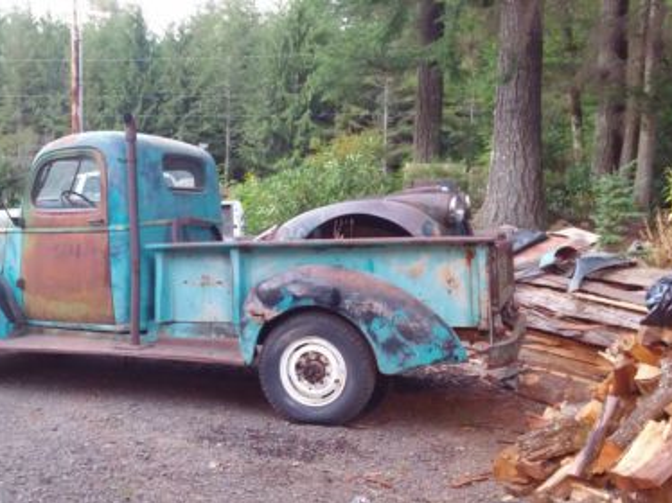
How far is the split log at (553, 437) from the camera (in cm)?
421.9
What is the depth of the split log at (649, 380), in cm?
406.2
